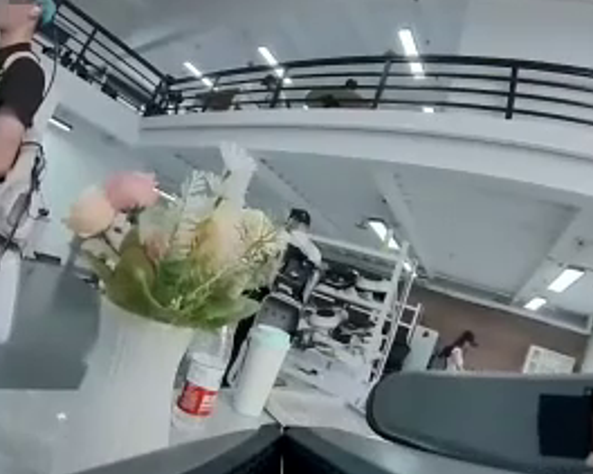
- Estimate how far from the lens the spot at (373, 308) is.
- Depth: 2771 mm.
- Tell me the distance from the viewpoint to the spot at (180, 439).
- Approximately 469 mm.
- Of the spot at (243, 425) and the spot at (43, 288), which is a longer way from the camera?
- The spot at (43, 288), I'd say.
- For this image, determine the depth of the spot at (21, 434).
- The depth is 309 mm.
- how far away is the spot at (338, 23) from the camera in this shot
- Looks like 6171 mm.
